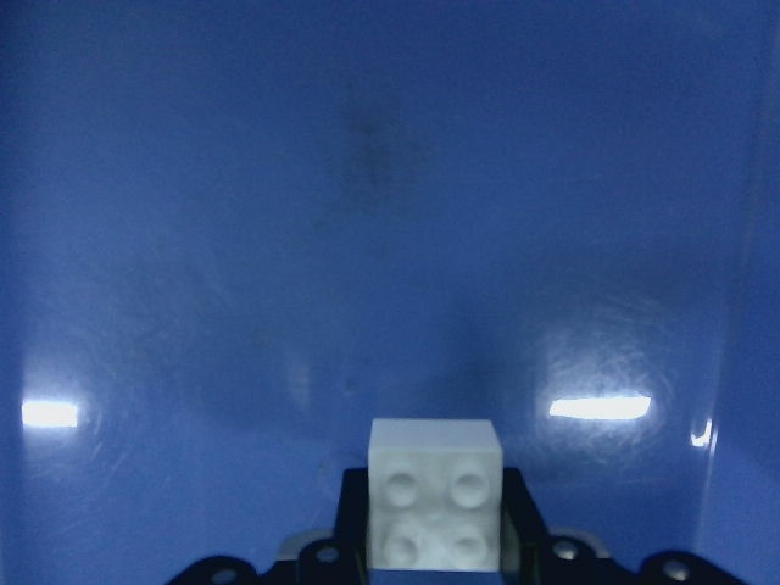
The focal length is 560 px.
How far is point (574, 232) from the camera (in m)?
0.157
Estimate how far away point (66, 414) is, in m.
0.167
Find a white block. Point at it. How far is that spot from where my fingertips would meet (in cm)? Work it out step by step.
Where the fingertips would meet: pixel (436, 497), depth: about 16.0 cm
White block: pixel (434, 469), depth: about 13.5 cm
Ahead = object depth - fingertip depth = 13.5 - 16.0 = -2.5 cm
Right of the fingertips: about -0.2 cm
Down from the fingertips: about -1.6 cm
Straight-line distance = sqrt(ahead^2 + right^2 + down^2) = sqrt((-2.5)^2 + (-0.2)^2 + (-1.6)^2) = 3.0 cm
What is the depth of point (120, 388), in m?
0.166
